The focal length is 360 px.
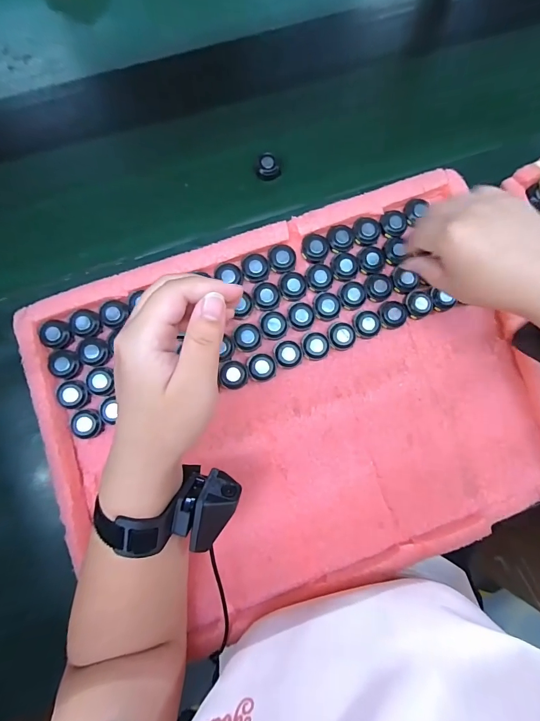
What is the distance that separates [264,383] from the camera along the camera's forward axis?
1.241ft

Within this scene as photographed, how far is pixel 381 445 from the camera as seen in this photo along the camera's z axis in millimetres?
377

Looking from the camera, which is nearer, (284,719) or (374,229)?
(284,719)

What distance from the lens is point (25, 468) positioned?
1.385 feet

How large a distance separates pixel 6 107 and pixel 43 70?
0.069 metres

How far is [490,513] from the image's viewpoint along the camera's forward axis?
365mm

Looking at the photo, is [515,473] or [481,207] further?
[515,473]

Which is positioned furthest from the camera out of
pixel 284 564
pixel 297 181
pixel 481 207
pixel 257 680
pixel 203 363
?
pixel 297 181

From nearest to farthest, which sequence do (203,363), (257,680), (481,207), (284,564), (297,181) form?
(203,363), (257,680), (481,207), (284,564), (297,181)

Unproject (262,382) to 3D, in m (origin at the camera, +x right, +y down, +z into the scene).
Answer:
(-0.007, 0.024, 0.378)

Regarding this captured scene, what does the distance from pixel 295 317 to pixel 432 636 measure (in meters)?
0.288

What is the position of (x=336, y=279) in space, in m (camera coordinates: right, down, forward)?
(0.073, -0.087, 0.391)

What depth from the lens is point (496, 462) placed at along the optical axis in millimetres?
377

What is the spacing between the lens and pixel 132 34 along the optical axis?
1.677ft

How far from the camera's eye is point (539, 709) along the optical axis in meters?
0.182

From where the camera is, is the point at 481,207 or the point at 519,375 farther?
the point at 519,375

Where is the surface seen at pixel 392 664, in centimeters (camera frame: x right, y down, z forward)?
(8.2, 20.4, 22.8)

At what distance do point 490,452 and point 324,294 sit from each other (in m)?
0.251

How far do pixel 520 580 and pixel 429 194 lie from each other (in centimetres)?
77.9

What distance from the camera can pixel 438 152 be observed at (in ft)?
1.567

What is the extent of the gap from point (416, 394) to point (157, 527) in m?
0.285

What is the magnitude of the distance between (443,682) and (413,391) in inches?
9.65

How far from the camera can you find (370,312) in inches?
15.19
